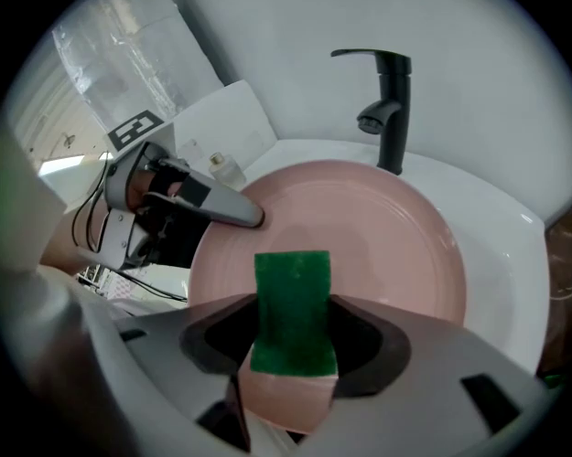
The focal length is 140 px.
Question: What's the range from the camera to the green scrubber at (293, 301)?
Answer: about 9.4 cm

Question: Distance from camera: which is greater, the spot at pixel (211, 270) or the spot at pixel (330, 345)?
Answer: the spot at pixel (211, 270)

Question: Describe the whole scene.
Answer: A gripper in the foreground holds a green sponge-like block in front of a large pink plate over a white basin. A black faucet stands behind the plate, and a second robotic gripper reaches in from the left to the plate's edge. Clear plastic packaging and some cables are visible on the left side.

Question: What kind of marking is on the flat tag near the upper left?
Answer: It has a black-and-white square pattern, like a printed fiducial marker.

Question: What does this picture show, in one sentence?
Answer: It shows two grippers at a white sink, one holding a green scrubber and the other at the edge of a pink plate.

